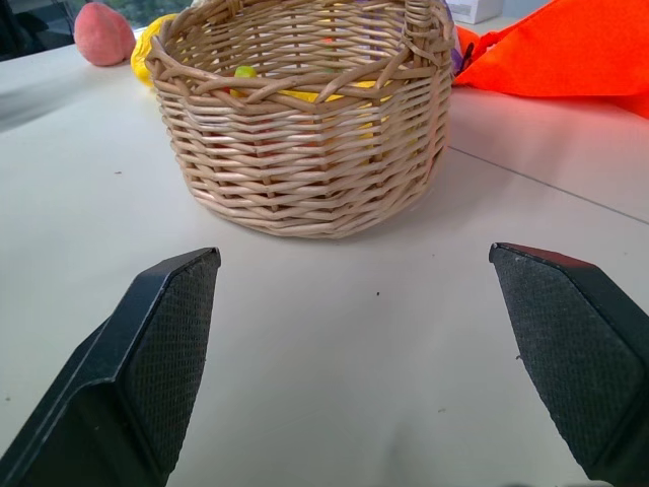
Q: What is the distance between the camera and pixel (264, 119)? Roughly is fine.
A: around 19cm
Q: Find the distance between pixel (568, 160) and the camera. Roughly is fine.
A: around 29cm
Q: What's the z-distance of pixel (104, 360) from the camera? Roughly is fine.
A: around 6cm
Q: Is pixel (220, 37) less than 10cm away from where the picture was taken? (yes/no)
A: no
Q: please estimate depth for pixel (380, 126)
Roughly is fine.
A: around 20cm
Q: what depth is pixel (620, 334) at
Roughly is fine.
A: around 6cm
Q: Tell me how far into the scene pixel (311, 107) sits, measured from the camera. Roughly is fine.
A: around 18cm
